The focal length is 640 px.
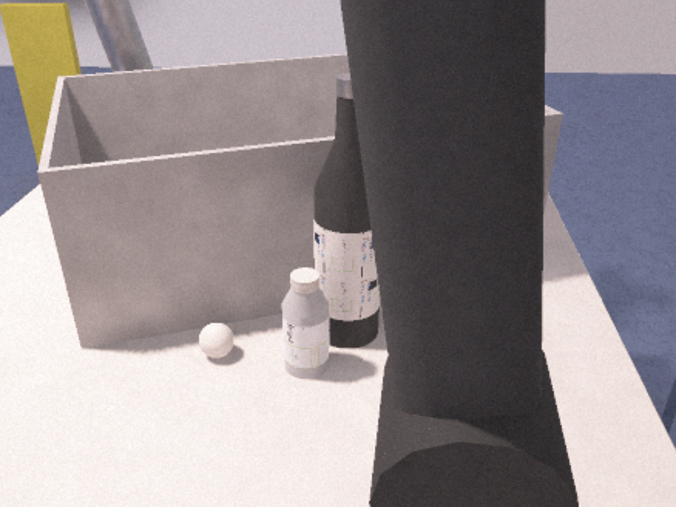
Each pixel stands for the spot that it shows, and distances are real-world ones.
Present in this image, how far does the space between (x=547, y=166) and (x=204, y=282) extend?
0.45 meters

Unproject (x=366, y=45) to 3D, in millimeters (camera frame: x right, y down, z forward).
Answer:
(11, -81, 253)

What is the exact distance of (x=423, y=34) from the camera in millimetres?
239

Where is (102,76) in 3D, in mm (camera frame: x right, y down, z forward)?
(-360, -270, 967)

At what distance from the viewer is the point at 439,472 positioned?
12.66 inches

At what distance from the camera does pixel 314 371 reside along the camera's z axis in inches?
27.09

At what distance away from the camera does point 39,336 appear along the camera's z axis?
2.467 feet

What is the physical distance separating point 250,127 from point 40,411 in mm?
599

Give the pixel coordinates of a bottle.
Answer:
(306, 325)

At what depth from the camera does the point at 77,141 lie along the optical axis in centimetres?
99.9

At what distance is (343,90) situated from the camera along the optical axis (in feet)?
2.03

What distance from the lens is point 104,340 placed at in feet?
2.42

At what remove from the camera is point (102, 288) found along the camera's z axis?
0.70 meters

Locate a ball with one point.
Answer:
(216, 340)

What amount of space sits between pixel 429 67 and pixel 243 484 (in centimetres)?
44.0

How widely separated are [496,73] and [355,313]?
489mm
